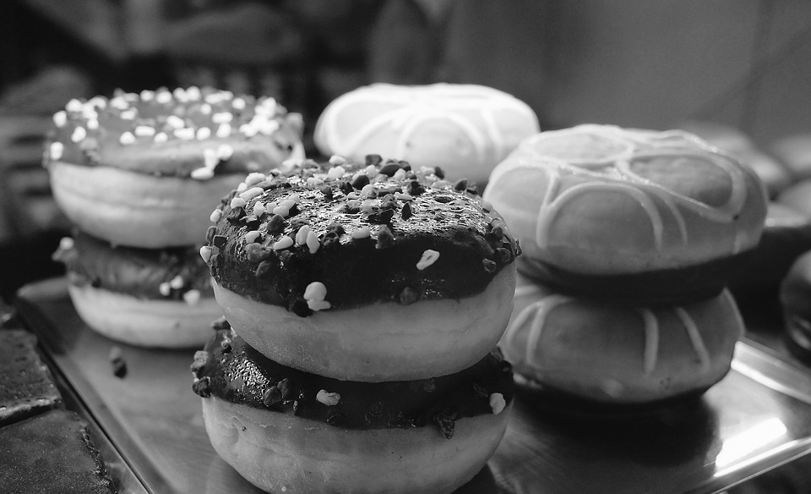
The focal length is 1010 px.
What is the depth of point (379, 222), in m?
0.273
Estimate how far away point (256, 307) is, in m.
0.274
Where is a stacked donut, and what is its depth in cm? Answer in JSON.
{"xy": [624, 262], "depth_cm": 31.7}
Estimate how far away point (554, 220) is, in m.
0.322
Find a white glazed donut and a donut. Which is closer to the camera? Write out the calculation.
White glazed donut: at (427, 127), depth ≈ 41.8 cm
Donut: at (362, 269), depth ≈ 26.5 cm
Comparison: 26.5 < 41.8
Answer: donut
